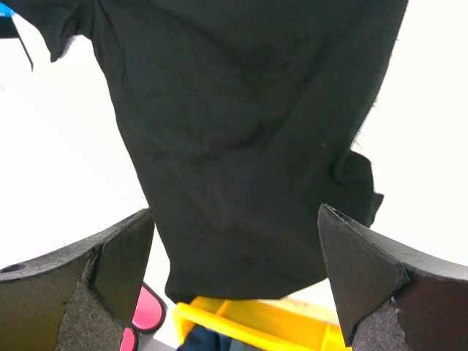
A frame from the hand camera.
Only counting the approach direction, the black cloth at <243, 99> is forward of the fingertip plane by 14.8 centimeters.
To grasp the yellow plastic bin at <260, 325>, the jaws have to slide right.
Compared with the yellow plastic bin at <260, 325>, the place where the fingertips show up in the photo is higher.
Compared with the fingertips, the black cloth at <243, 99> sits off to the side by 0.7 centimeters right.
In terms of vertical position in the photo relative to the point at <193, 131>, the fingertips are further down.
